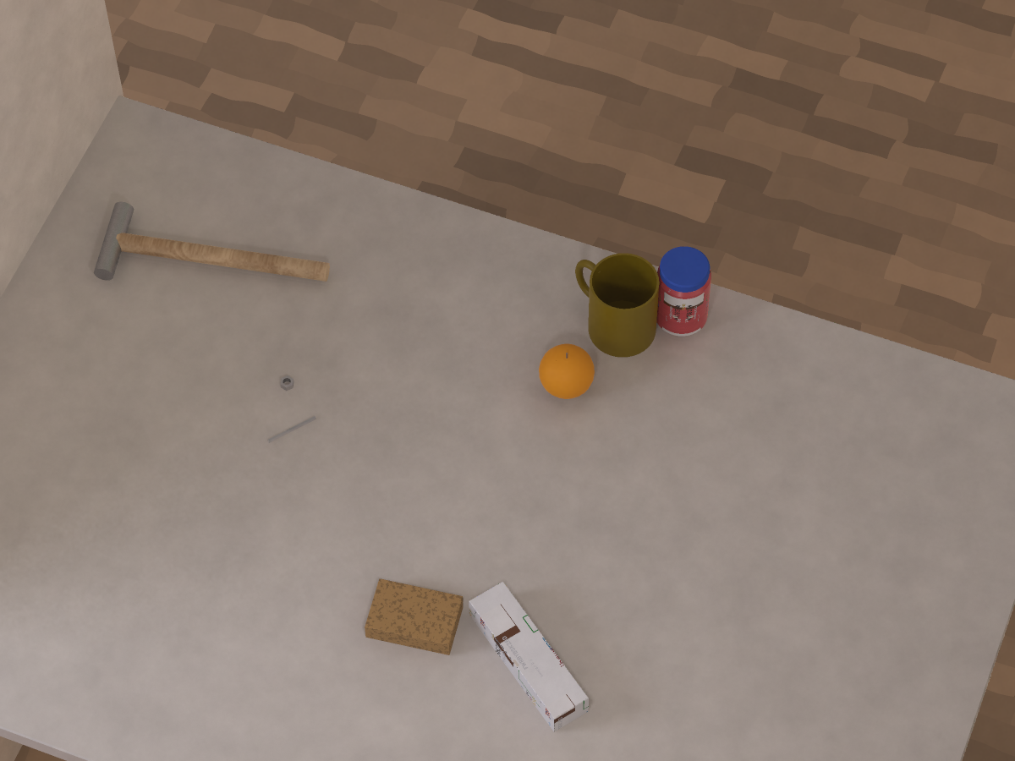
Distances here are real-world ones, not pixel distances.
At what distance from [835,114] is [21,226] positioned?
1799 millimetres

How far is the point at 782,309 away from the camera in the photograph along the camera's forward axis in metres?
3.74

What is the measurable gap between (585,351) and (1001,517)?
56.5 centimetres

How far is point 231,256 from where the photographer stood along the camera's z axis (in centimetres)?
376.5

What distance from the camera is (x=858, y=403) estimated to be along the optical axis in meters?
3.67

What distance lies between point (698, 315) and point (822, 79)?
1509 mm

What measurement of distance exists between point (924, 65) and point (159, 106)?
136.8 cm

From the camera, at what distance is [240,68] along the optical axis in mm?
5113

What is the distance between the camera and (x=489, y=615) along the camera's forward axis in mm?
3466

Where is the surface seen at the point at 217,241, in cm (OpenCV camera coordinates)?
(-38.7, -18.6, 380.8)

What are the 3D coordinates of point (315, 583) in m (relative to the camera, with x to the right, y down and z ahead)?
(-0.239, 0.251, 3.534)

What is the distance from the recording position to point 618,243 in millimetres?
4906

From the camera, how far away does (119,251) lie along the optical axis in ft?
12.40

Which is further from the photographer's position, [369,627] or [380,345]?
[380,345]

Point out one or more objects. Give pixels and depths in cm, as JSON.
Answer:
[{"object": "hammer", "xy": [194, 252], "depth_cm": 377.0}]

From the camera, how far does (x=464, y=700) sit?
3448 millimetres

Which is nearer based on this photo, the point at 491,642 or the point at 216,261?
the point at 491,642

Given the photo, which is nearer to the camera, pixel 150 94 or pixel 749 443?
pixel 749 443
